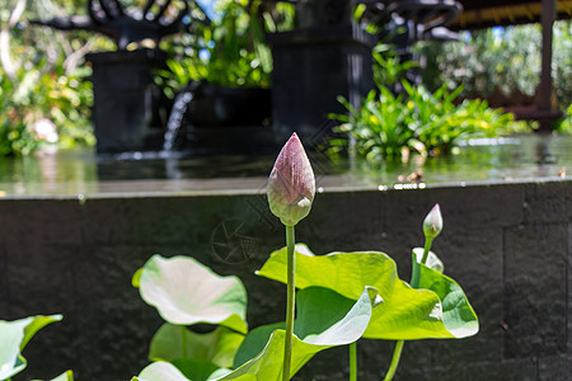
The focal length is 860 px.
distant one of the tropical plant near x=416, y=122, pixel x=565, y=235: The tropical plant near x=416, y=122.
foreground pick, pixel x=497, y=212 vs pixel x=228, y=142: Pixel x=497, y=212.
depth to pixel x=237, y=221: 3.16 m.
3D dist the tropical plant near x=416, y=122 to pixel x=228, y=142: 1.96 m.
